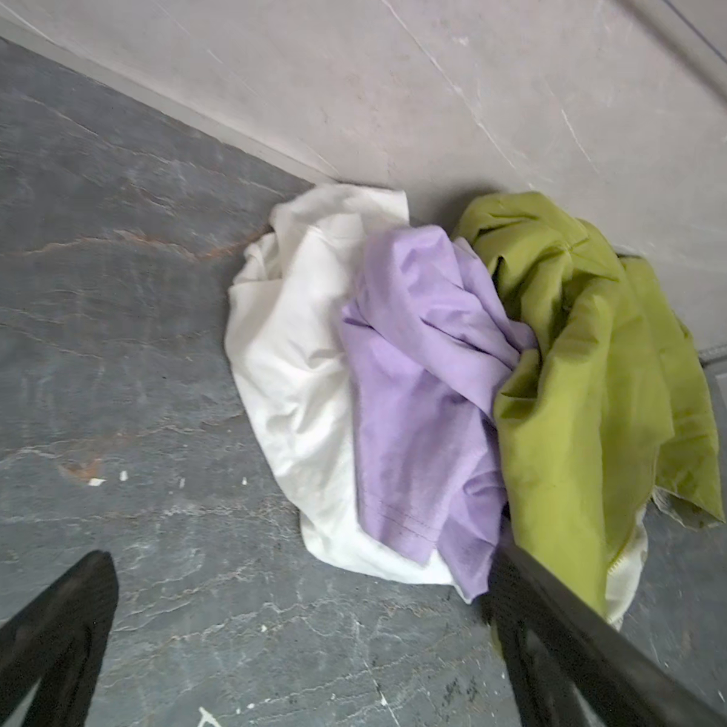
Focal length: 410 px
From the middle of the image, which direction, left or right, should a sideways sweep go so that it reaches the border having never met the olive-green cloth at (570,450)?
left
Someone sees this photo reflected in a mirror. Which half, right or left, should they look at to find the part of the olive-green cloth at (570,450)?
left
